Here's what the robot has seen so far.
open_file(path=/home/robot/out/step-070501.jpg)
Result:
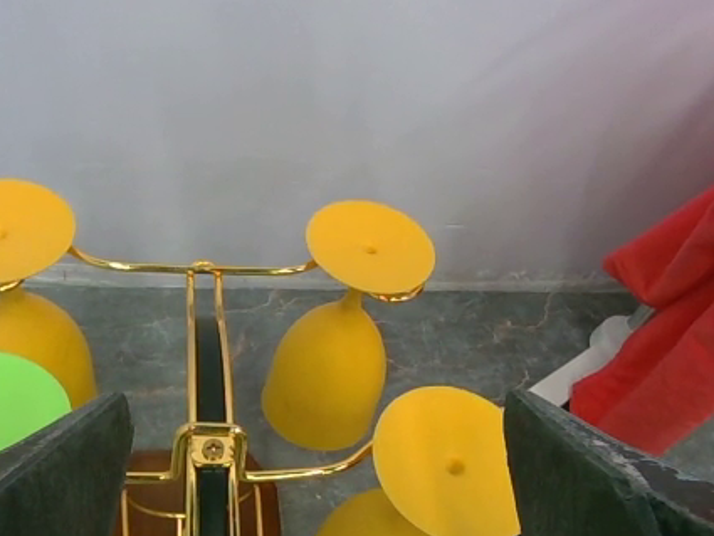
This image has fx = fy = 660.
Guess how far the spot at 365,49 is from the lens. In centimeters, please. It's about 48.1 cm away.
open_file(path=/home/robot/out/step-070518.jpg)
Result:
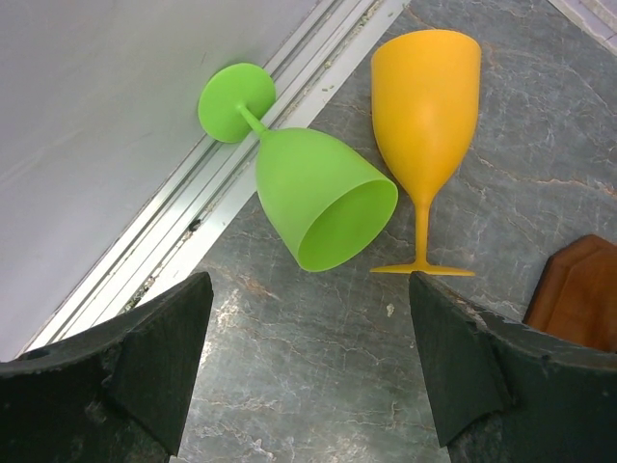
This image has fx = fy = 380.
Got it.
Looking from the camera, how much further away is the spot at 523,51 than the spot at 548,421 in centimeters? Roughly 28.8 cm farther from the camera.
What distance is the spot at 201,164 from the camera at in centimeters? That's 35.3 cm.
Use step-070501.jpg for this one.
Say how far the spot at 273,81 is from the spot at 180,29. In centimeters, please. I get 7.5 cm.
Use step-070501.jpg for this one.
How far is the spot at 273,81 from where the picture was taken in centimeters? 49.2 cm.
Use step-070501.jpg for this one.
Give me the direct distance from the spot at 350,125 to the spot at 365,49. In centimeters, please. Best guess: 6.6 cm.
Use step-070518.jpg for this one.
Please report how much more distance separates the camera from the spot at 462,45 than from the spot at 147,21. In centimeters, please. The spot at 462,45 is 5.7 cm farther back.
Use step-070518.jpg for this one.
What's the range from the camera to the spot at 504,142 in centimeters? Its depth is about 33.7 cm.
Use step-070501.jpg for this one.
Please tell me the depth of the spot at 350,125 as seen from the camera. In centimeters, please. Estimated at 53.0 cm.
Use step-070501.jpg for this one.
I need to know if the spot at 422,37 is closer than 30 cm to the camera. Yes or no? No.
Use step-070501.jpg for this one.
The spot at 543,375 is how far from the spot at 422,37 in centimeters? It's about 35.0 cm.
